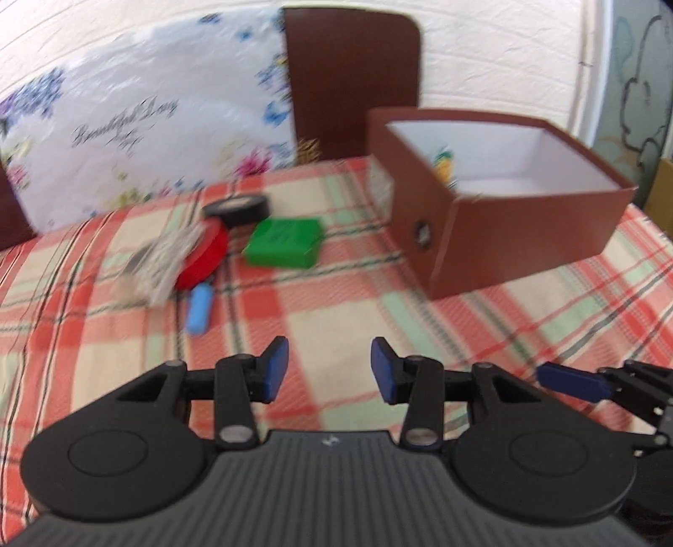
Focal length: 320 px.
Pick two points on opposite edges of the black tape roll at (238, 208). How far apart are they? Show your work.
Physical span ≈ 6.5 cm
Edges: (206, 218), (270, 203)
Apparent span = √((270 − 206)² + (218 − 203)²) = 66 px
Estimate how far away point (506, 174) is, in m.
0.371
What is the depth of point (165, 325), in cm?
22.3
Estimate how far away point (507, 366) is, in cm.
19.1
